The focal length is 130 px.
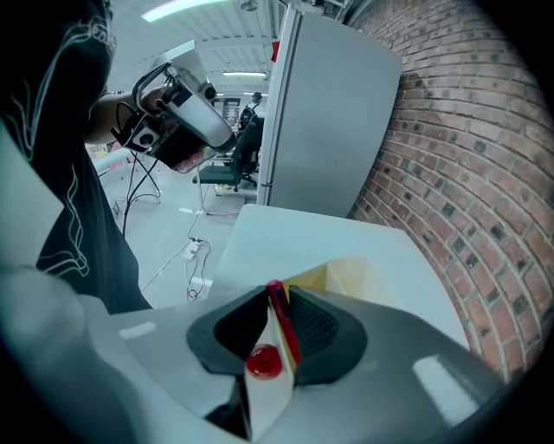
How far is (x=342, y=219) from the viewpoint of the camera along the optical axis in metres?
0.37

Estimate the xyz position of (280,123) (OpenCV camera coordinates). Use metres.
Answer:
(0.011, -0.396, 0.456)

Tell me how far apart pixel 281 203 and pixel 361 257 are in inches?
19.26

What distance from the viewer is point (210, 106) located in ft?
0.28

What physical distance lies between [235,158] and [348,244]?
1.19 metres

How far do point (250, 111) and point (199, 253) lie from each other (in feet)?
7.56

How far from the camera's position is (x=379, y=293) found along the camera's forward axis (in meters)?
0.20

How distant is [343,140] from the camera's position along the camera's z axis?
19.07 inches

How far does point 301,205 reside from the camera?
0.69 metres

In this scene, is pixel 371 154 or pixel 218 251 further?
pixel 218 251

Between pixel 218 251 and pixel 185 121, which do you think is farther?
pixel 218 251

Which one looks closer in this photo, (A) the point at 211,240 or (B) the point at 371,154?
(B) the point at 371,154

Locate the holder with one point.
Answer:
(346, 272)

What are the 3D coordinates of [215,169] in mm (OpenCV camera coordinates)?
(-702, -590, 1341)

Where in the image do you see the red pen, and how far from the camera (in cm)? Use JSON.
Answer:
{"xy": [279, 316], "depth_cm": 10.0}

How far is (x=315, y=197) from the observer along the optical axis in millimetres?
663

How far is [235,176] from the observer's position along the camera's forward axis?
4.025 feet

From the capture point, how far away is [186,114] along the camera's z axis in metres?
0.08

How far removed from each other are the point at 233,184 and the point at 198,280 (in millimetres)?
922
